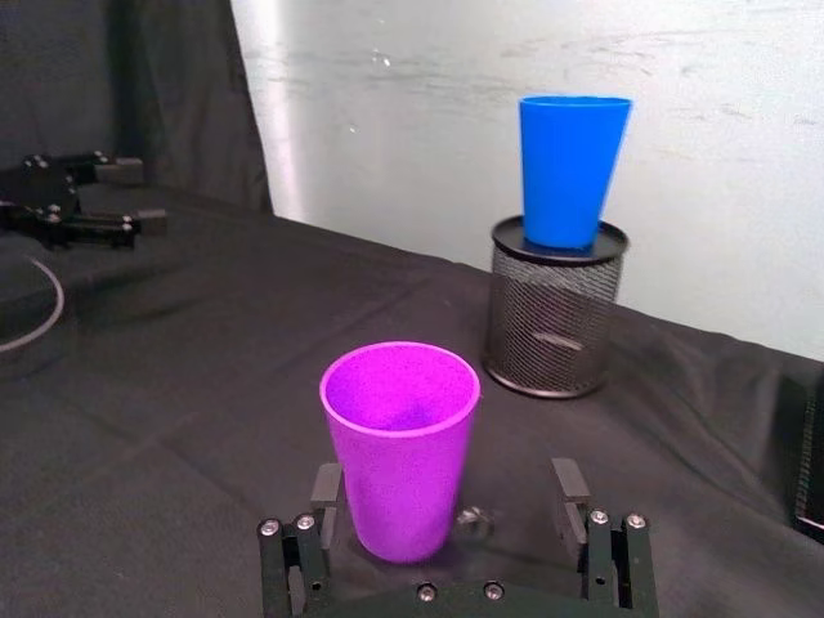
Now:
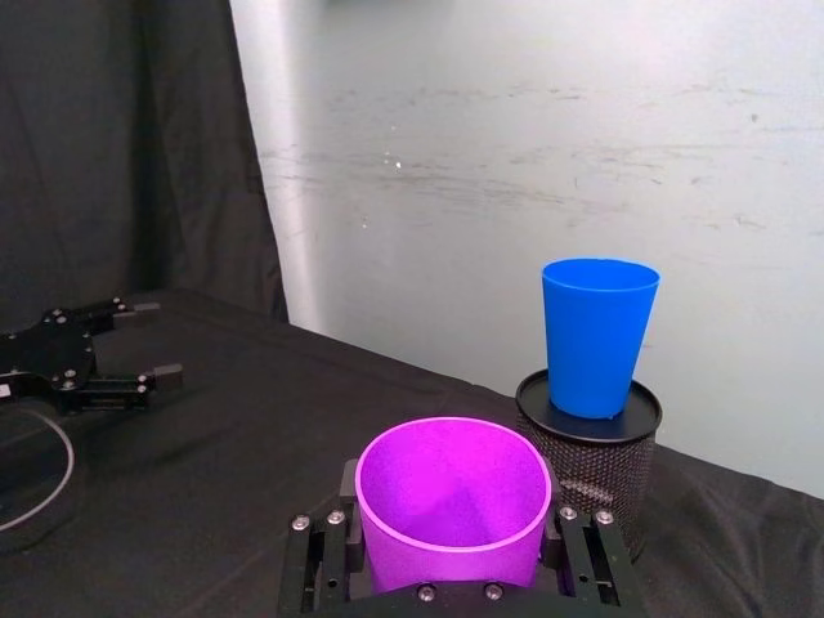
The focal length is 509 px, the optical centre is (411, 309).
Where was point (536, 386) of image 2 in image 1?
[512, 228]
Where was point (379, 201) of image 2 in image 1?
[366, 102]
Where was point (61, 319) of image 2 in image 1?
[42, 164]
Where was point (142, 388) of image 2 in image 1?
[127, 226]
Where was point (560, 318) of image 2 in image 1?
[537, 142]
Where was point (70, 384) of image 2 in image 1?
[55, 217]
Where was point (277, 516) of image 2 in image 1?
[263, 355]
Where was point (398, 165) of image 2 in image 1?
[387, 62]
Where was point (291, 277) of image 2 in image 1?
[277, 186]
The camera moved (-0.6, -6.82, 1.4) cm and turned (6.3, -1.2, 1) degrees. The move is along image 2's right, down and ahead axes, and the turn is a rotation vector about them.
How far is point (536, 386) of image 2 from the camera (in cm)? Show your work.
Same point in image 1: (512, 228)
Lens distortion: small
With the camera's turn undone = (512, 228) rotated by (-6.3, 1.2, -1) degrees = (521, 283)
Disparity in y = 283 - 386 = -103 px
Pixels from centre = 283 - 309 = -26 px
Depth = (focal length * move down - pixels from centre * move ahead) / disparity = (509 * (-6.82) - (-26) * 1.4) / (-103) = (-3471.38 - (-36.4)) / (-103) = -3434.98 / (-103) = 33.3 cm
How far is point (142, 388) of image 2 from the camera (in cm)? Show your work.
Same point in image 1: (127, 226)
Lens distortion: small
With the camera's turn undone = (127, 226) rotated by (-6.3, 1.2, -1) degrees = (143, 288)
Disparity in y = 288 - 388 = -100 px
Pixels from centre = 288 - 309 = -21 px
Depth = (focal length * move down - pixels from centre * move ahead) / disparity = (509 * (-6.82) - (-21) * 1.4) / (-100) = (-3471.38 - (-29.4)) / (-100) = -3441.98 / (-100) = 34.4 cm
